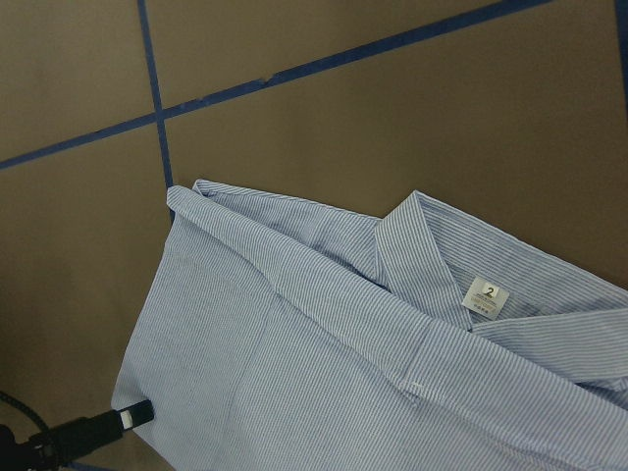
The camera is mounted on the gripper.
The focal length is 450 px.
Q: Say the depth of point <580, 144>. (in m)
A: 0.296 metres
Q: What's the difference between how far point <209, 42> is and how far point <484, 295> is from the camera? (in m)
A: 0.092 metres
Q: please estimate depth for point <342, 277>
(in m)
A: 0.357 metres
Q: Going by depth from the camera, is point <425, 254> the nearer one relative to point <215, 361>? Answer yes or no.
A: yes
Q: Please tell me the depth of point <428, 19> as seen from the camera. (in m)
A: 0.331 metres
